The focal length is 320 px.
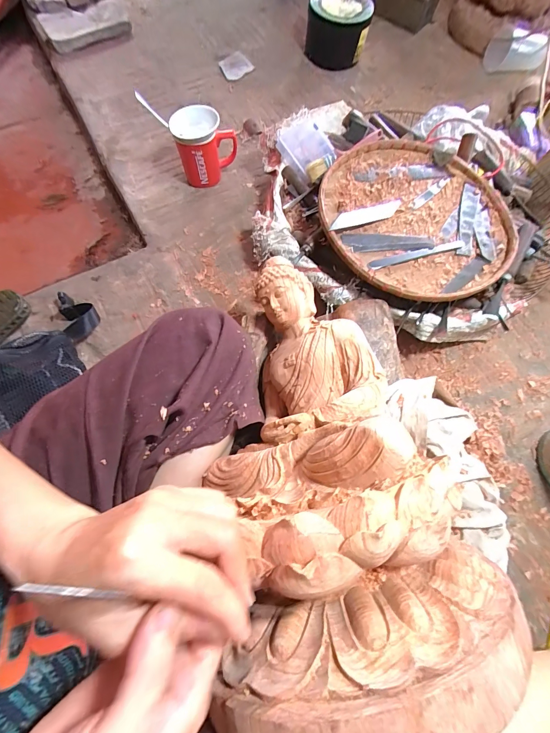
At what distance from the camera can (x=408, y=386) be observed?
374 millimetres

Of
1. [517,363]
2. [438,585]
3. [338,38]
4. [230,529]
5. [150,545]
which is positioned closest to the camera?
[150,545]

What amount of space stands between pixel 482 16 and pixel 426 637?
1319mm

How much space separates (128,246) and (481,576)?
71.4 centimetres

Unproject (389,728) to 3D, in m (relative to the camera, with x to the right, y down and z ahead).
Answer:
(0.055, 0.175, 0.153)

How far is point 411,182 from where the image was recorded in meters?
0.52

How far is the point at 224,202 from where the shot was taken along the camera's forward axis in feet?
2.12

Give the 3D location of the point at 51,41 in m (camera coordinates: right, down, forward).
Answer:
(-0.618, -0.900, 0.871)

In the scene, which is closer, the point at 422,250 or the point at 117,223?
the point at 422,250

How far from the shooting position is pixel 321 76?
0.80 meters

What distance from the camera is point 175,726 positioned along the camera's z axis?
0.484 ft

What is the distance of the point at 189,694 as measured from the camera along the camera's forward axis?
157 millimetres

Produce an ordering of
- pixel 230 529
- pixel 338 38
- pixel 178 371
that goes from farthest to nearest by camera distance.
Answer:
1. pixel 338 38
2. pixel 178 371
3. pixel 230 529

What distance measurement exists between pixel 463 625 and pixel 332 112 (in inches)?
30.44

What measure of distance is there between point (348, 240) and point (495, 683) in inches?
18.24

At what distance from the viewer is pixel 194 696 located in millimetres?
157

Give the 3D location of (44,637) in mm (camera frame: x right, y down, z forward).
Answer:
(-169, 198, 230)

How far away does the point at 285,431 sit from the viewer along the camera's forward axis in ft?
0.98

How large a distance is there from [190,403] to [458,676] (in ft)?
0.78

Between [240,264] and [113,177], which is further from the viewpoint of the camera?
[113,177]

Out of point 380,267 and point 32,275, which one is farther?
point 32,275

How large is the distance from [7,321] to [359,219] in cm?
57.7

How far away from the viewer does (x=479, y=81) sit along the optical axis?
82.6cm
